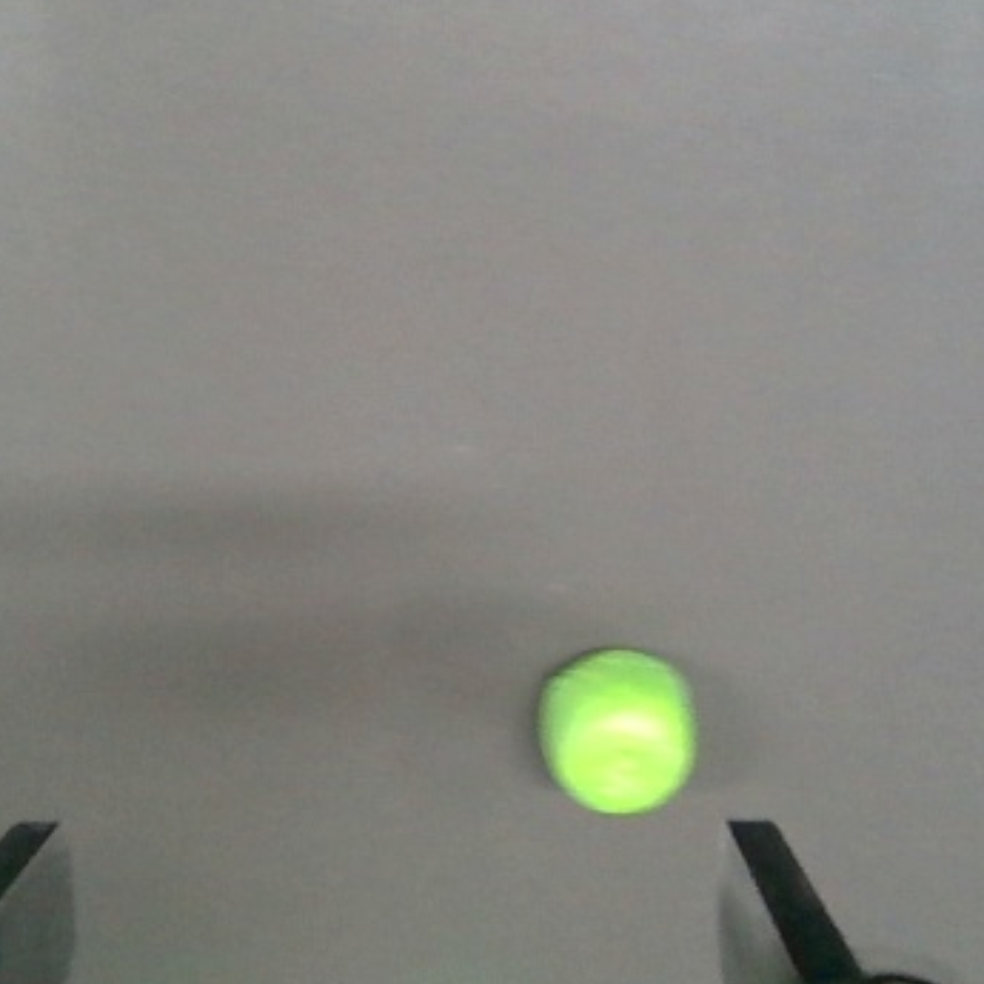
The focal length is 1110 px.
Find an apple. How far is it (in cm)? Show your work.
Position in the image: (614, 731)
Endpoints: (617, 648), (617, 814)
Apparent size = 814 − 648 = 166 px
Physical size ≈ 8.3 cm
Depth = focal length × physical size ÷ apparent size = 1110 × 8.3 ÷ 166 = 55.5 cm
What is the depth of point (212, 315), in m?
0.54
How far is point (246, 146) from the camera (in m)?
0.52
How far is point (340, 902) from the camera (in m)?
0.62
